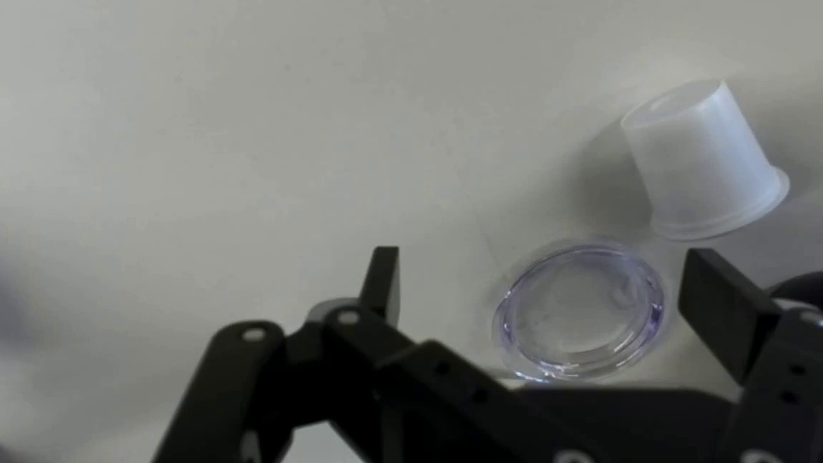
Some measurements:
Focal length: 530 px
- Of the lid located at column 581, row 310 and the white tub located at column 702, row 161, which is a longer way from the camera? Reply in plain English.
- The farther one is the lid.
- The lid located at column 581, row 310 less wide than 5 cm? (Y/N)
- N.
